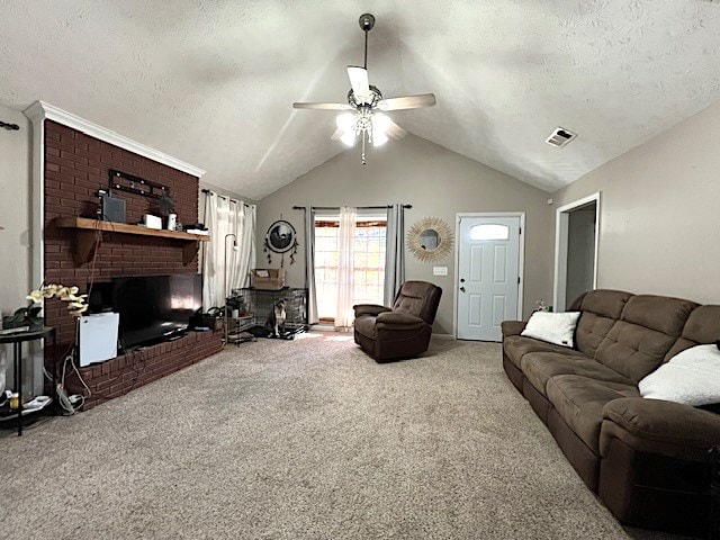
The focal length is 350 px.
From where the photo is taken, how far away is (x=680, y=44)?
2084mm

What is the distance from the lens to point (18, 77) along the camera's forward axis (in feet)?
8.28

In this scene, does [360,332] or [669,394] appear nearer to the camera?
[669,394]

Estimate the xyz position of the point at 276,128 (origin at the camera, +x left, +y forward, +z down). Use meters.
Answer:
(1.08, 4.57, -1.82)

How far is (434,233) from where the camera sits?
5828 mm

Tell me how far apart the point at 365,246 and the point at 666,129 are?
163 inches

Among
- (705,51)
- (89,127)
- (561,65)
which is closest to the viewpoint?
(705,51)

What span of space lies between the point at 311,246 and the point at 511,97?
152 inches

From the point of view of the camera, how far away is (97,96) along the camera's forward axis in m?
2.92

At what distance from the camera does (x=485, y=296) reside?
18.6 ft

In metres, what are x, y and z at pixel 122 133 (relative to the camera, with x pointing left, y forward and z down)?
(2.32, 3.46, -1.33)

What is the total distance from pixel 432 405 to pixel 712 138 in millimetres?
2788

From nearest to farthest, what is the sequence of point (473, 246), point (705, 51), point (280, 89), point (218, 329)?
point (705, 51) → point (280, 89) → point (218, 329) → point (473, 246)

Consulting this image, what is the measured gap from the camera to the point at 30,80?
258 cm

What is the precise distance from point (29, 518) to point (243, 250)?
4.58 m

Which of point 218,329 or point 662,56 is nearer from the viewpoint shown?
point 662,56

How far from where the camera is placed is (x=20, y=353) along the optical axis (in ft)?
8.54

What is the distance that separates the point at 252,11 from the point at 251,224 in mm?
3862

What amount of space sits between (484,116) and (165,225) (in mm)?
3877

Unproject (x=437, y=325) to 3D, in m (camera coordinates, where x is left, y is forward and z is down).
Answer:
(-1.28, 5.88, 0.92)

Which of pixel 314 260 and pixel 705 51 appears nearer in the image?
pixel 705 51

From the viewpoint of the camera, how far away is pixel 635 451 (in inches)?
61.9

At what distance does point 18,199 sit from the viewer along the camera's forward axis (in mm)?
2770
